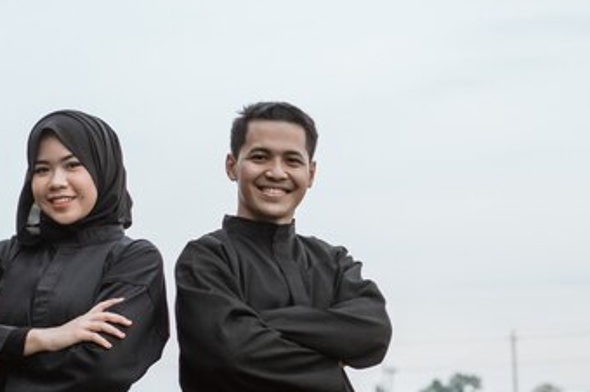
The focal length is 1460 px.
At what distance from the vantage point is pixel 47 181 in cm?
430

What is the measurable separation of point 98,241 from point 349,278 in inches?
30.7

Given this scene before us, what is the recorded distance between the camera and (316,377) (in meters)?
4.18

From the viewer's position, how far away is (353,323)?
14.1 ft

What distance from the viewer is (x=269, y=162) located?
444 centimetres

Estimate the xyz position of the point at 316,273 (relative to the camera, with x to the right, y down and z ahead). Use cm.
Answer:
(7, 24, 450)

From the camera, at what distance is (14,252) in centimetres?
446

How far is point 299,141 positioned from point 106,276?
0.72 m

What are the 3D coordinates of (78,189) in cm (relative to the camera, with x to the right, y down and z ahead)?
(-64, -2, 431)

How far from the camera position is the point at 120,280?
422 cm

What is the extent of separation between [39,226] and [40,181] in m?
0.16

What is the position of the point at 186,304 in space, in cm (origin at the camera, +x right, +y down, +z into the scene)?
(-32, 32, 427)

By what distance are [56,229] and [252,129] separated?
0.67 m

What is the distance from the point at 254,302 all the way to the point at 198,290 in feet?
0.63

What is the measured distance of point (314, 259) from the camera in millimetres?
4544

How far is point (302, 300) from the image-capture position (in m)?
4.40

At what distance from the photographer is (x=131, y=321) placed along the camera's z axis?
412cm

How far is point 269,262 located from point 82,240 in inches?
22.4
